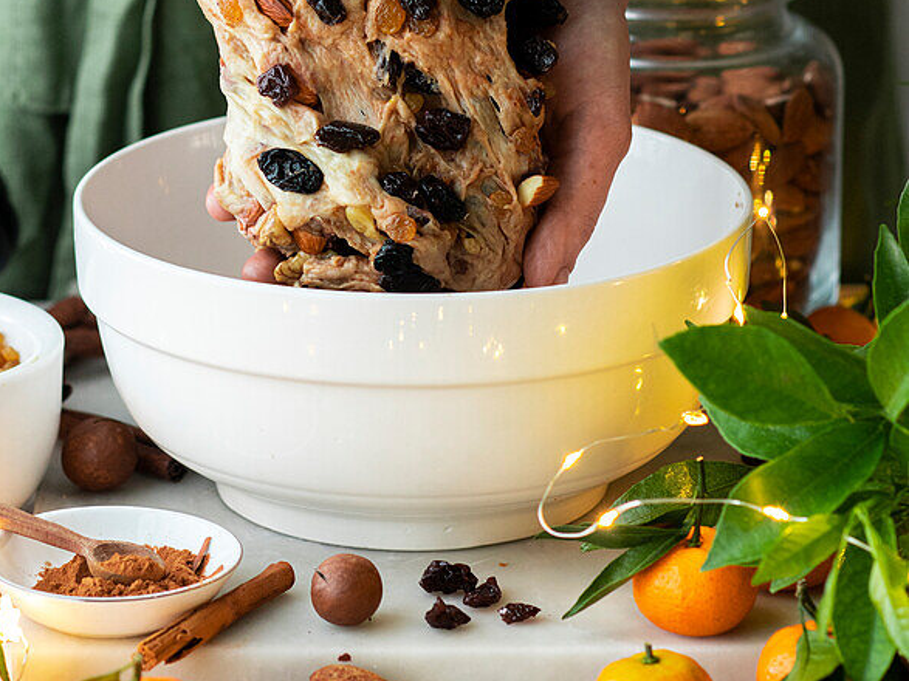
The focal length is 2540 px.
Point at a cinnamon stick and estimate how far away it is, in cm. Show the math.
Pixel: (216, 615)
Endpoints: (141, 660), (293, 570)
Size in pixels = sqrt((293 - 141)^2 + (660 - 570)^2) = 177 px
True size: about 6.4 cm
Depth = focal length * true size / size in pixels = 2540 * 6.4 / 177 = 91.8 cm
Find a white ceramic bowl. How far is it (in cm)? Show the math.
Pixel: (401, 361)
Endpoints: (106, 352), (728, 316)
Size in pixels = sqrt((728 - 106)^2 + (352 - 316)^2) = 623 px
True size: about 23.7 cm
Depth = focal length * true size / size in pixels = 2540 * 23.7 / 623 = 96.6 cm
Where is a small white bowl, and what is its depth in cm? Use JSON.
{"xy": [109, 612], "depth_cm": 90.9}
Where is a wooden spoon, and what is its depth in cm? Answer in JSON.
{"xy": [45, 530], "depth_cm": 94.5}
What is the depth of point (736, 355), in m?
0.854
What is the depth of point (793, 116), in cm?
123.2
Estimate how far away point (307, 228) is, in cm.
97.6
